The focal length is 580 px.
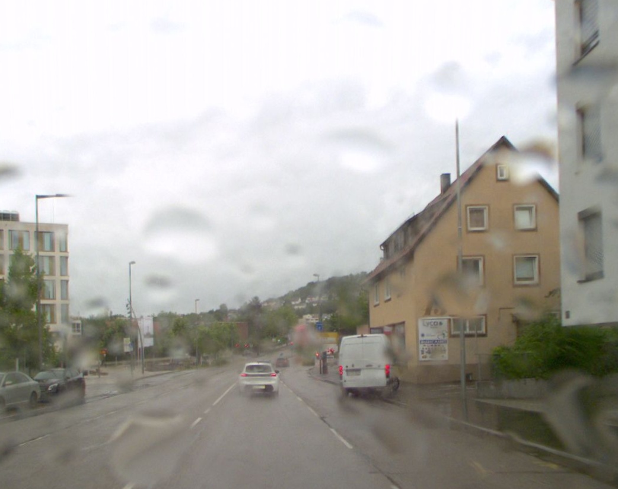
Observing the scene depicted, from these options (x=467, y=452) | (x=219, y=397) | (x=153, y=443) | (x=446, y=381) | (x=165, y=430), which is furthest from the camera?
(x=446, y=381)

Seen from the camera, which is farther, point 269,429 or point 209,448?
point 269,429

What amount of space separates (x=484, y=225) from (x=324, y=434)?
2316 centimetres

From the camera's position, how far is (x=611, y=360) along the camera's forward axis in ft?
82.0

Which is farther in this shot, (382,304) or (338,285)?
(338,285)

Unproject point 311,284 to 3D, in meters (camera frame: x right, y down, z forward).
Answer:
(0.06, 4.16, 59.56)

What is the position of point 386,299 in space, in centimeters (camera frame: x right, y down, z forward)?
(484, 364, 3763)

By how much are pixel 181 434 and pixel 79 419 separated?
19.0ft

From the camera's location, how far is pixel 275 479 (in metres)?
6.84

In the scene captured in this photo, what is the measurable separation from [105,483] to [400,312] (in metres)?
28.5

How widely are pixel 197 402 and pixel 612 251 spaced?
13129mm

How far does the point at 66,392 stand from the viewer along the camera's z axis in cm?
2394

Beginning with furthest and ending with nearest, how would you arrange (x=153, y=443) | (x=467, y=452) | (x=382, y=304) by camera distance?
(x=382, y=304), (x=153, y=443), (x=467, y=452)

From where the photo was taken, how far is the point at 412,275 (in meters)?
31.6

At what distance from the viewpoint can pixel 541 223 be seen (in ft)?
105

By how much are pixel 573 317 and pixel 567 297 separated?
61cm

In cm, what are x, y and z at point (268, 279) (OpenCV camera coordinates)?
(-429, 366, 5921)

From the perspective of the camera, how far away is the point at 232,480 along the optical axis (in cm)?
673

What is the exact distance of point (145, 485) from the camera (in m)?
6.45

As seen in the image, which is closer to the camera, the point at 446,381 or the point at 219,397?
the point at 219,397

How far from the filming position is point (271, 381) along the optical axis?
22.9 m

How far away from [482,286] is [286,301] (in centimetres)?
3032

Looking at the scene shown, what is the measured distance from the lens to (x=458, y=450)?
30.6 ft
